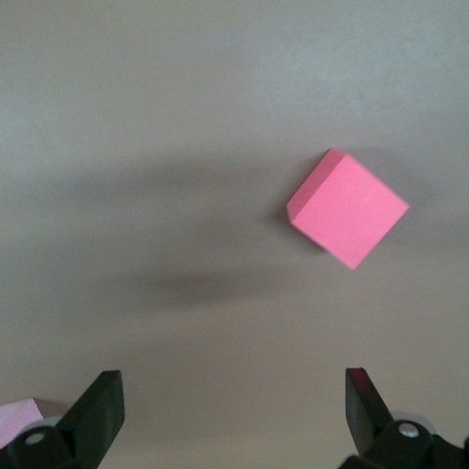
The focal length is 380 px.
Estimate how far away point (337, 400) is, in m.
0.38
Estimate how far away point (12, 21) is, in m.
0.28
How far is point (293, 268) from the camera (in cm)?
33.6
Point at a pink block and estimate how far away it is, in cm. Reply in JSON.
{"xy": [343, 207], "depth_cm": 25.9}
